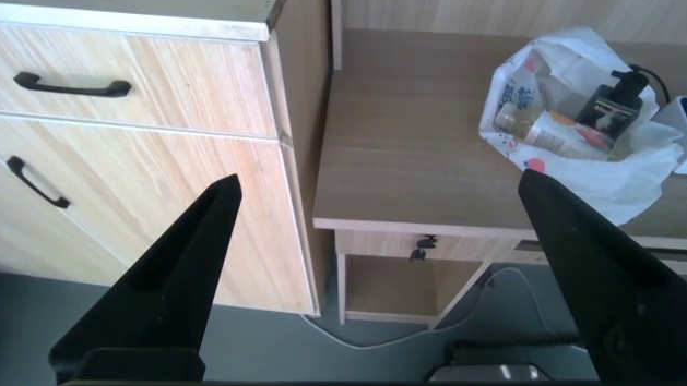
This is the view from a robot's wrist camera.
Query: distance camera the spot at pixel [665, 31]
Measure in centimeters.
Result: 75.0 centimeters from the camera.
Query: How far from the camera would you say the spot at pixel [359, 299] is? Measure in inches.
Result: Estimated at 41.1 inches.
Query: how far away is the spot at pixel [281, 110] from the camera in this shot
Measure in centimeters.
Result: Around 42.5 centimeters.
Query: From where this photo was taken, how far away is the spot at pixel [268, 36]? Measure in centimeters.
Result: It's 32.7 centimeters away.
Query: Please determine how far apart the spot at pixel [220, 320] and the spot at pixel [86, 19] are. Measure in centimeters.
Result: 96.4 centimeters
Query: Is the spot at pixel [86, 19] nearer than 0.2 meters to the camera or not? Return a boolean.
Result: False
